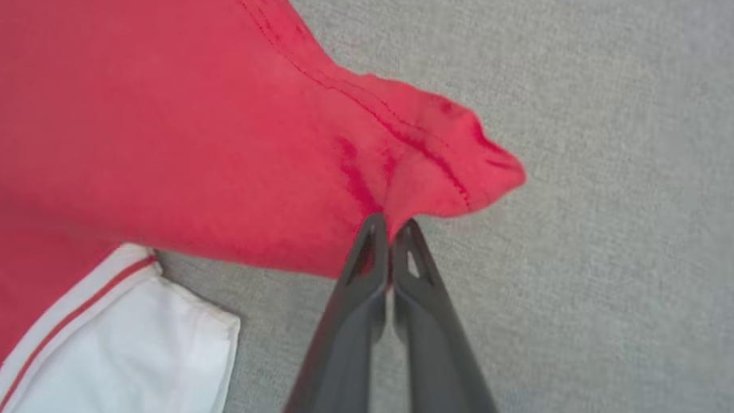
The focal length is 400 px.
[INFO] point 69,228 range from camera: 6.8 in
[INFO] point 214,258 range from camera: 7.1 in
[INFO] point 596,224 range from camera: 7.7 in
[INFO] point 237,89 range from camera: 7.1 in
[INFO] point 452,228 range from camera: 7.5 in
